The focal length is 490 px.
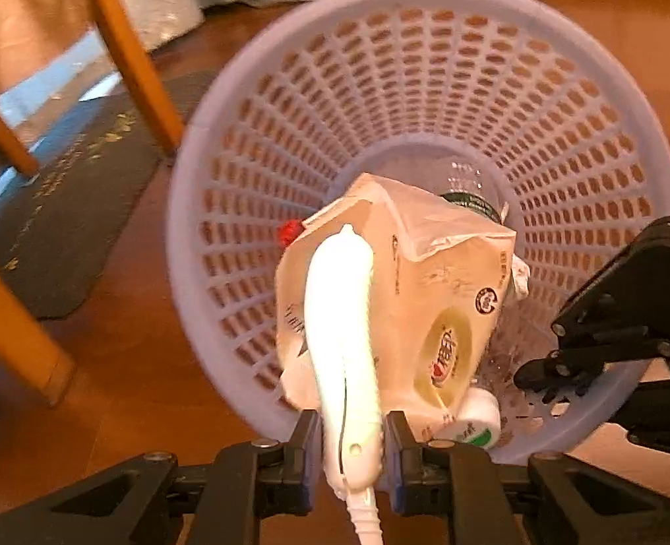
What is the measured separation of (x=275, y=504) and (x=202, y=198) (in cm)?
14.9

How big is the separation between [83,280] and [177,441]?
256mm

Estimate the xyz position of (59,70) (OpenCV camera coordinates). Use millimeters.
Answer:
(-502, -375, 744)

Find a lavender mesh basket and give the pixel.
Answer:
(434, 82)

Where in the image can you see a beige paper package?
[434,306]

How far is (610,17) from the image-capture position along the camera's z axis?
75.6 centimetres

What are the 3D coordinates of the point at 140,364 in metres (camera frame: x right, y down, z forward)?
(-0.175, 0.080, 0.415)

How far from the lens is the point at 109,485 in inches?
3.18

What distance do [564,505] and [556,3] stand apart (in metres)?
1.039

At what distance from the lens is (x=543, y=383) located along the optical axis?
0.209m

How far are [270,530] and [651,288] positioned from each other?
10.88 inches

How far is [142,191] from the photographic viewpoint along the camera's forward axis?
0.601m

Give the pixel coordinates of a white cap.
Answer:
[476, 421]

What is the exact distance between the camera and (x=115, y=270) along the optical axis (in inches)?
20.07

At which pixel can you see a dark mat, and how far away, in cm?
(65, 214), 61.4 cm

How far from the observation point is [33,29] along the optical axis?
33.1 cm

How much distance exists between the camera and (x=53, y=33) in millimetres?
356

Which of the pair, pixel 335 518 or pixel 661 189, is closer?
pixel 661 189

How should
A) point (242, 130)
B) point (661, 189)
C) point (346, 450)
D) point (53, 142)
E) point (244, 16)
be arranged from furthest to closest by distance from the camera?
point (244, 16), point (53, 142), point (242, 130), point (661, 189), point (346, 450)

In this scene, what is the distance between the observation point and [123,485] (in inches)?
3.27

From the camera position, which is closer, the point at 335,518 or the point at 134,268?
the point at 335,518
